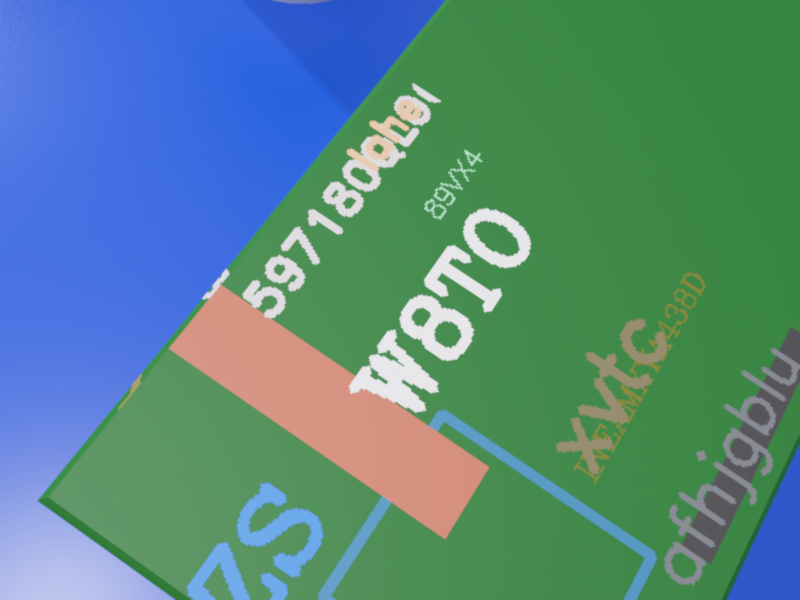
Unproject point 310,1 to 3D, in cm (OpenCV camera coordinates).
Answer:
(-3.5, -11.8, 35.4)

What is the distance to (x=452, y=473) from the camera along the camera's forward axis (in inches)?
3.41

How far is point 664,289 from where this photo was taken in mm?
96

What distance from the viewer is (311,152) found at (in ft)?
1.094

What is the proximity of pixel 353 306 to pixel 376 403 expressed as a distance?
0.034 ft

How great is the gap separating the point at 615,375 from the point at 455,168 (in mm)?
28

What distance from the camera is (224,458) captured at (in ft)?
0.276

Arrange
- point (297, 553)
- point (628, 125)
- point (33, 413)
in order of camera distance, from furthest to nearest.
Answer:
point (33, 413), point (628, 125), point (297, 553)

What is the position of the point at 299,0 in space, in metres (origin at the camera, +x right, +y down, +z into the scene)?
(-0.040, -0.118, 0.353)

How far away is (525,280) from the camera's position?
9.4 centimetres

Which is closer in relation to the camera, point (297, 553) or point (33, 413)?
point (297, 553)

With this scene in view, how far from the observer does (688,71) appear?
10.7 centimetres

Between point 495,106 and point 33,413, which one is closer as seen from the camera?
point 495,106

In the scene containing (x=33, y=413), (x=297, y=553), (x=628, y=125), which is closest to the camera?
(x=297, y=553)

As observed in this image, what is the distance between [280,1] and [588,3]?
269mm

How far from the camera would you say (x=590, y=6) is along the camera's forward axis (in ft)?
0.354

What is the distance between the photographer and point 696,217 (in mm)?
100

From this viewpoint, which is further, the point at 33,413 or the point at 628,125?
the point at 33,413

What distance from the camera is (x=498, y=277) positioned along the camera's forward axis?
9.4 cm

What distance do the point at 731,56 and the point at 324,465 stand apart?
2.74 inches

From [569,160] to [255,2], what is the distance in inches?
11.12

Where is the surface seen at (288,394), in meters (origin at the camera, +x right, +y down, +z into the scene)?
(-0.011, 0.009, 0.087)
